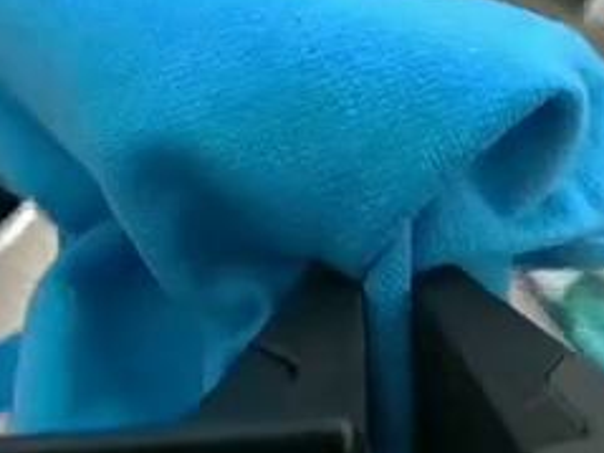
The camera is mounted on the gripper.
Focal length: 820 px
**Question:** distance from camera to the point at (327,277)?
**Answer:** 9.7 cm or so.

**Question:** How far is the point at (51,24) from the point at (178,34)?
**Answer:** approx 1.9 cm

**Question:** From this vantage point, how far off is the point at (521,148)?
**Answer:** It's roughly 9.8 cm from the lens.

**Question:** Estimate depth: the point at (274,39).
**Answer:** Roughly 9.4 cm from the viewpoint.

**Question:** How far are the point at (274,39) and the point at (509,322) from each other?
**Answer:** Around 4.1 cm.

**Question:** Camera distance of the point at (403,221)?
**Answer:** 9.3 cm or so.

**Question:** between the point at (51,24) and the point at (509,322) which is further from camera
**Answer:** That would be the point at (51,24).

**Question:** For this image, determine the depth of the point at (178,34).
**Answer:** Maybe 9.7 cm.

